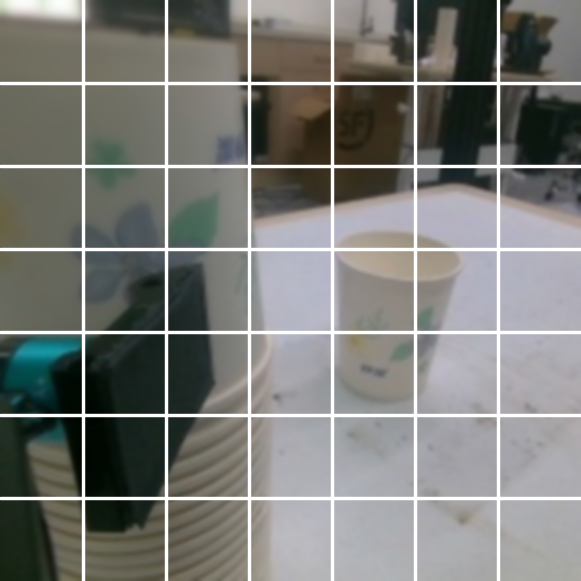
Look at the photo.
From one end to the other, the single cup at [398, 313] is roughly 10.0 cm.
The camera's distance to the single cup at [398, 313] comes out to 26.6 cm.
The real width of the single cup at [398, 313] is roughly 5.6 cm.
